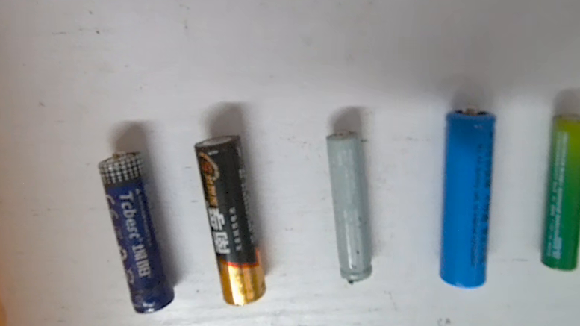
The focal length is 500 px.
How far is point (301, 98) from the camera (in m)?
0.154
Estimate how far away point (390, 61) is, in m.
0.150
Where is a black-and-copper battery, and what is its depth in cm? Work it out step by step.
Pixel: (220, 151)
Edges: (216, 137), (247, 303)
Apparent span = √((247 - 216)² + (303 - 137)²) = 169 px
True span ≈ 4.9 cm
Depth = focal length · true span / apparent span = 500 · 4.9 / 169 = 14.5 cm
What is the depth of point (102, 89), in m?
0.159
